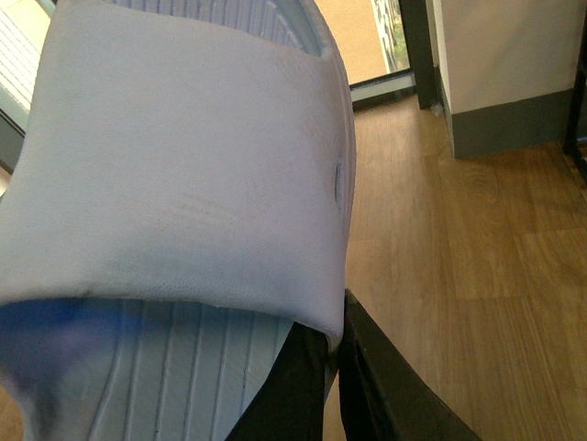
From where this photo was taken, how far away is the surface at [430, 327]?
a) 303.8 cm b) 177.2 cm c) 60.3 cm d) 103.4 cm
c) 60.3 cm
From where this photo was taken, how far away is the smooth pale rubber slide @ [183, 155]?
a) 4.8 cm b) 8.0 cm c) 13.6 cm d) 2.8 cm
b) 8.0 cm
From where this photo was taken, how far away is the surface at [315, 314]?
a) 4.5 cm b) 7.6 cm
b) 7.6 cm
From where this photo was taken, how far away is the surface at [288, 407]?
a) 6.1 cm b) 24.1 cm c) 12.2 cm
a) 6.1 cm
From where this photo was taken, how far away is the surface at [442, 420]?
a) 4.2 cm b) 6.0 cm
b) 6.0 cm
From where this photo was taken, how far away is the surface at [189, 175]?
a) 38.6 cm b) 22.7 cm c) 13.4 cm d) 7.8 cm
d) 7.8 cm
